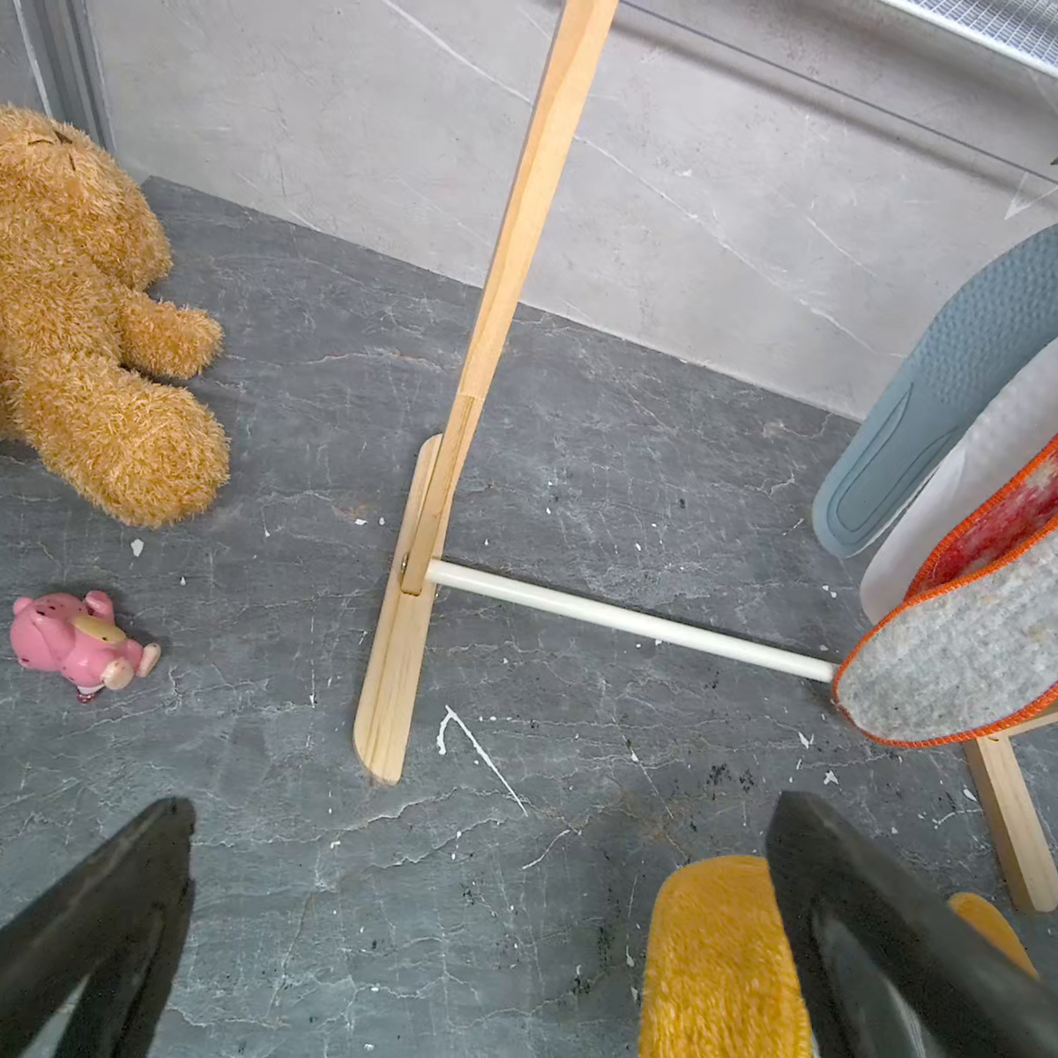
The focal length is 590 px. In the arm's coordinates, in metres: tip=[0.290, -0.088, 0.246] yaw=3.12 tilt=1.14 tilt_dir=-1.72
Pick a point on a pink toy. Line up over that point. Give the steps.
Pink toy: at (65, 637)
Spot straight below the gripper: (353, 940)
Error right in the picture: about -0.151 m
Error up in the picture: about 0.108 m
Picture right, in the arm's axes = (cos(yaw), sin(yaw)) = (cos(3.12), sin(3.12)) = (-1.000, 0.022)
Picture up, in the arm's axes = (-sin(yaw), cos(yaw)) = (-0.022, -1.000)
Move = error right * picture right + error up * picture up = -0.151 * (-1.000, 0.022) + 0.108 * (-0.022, -1.000) = (0.149, -0.111) m
New position = tip + move = (0.290, -0.088) + (0.149, -0.111) = (0.439, -0.199) m
Length of the move = sqrt(0.149^2 + (-0.111)^2) = 0.186 m
Lined up to begin with (within 0.02 m)? 0.186 >= 0.02, so no
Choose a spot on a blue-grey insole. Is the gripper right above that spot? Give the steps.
Blue-grey insole: at (1041, 288)
Spot straight below the gripper: (353, 940)
Error right in the picture: about 0.322 m
Error up in the picture: about 0.270 m
Picture right, in the arm's axes = (cos(yaw), sin(yaw)) = (cos(3.12), sin(3.12)) = (-1.000, 0.022)
Picture up, in the arm's axes = (-sin(yaw), cos(yaw)) = (-0.022, -1.000)
Move = error right * picture right + error up * picture up = 0.322 * (-1.000, 0.022) + 0.270 * (-0.022, -1.000) = (-0.328, -0.263) m
New position = tip + move = (0.290, -0.088) + (-0.328, -0.263) = (-0.038, -0.351) m
Length of the move = sqrt((-0.328)^2 + (-0.263)^2) = 0.420 m
Lined up (within 0.02 m)? 0.420 >= 0.02, so no
